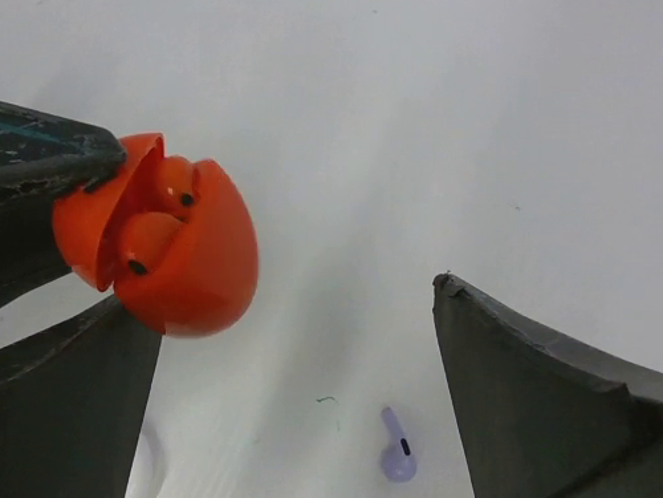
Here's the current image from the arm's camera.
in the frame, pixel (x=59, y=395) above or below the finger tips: Below
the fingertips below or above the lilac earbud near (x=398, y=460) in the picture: Above
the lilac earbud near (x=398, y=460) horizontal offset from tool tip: Right by 0.046 m
